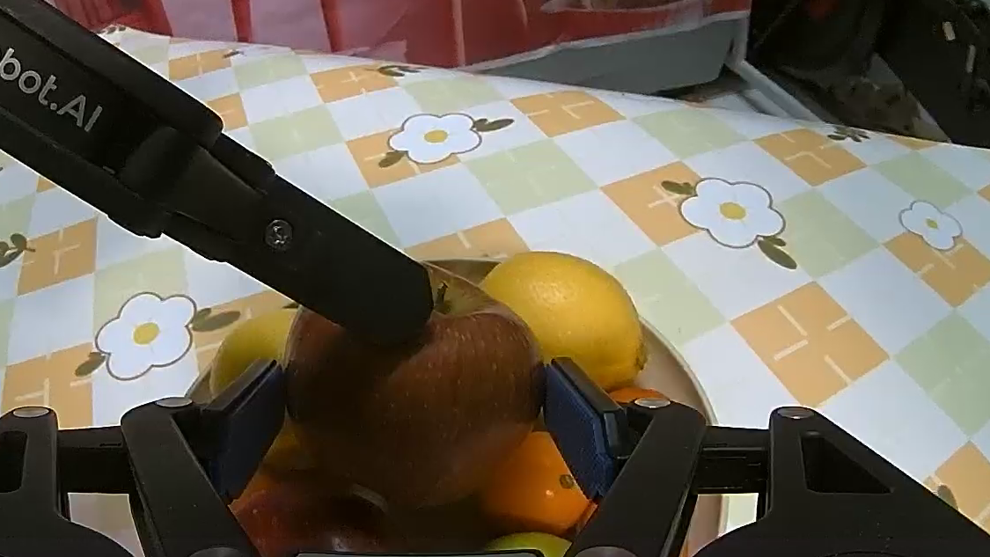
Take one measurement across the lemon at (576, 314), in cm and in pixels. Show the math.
Real span ≈ 5.9 cm
Edge pixels: (522, 252), (633, 379)
Span in the image = √((633 - 522)² + (379 - 252)²) = 169 px
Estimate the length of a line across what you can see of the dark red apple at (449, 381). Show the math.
Real span ≈ 5.5 cm
Edge pixels: (299, 432), (539, 351)
Span in the image = √((539 - 299)² + (432 - 351)²) = 253 px
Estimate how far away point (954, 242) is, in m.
0.265
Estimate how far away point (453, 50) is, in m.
1.012
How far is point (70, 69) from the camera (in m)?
0.073
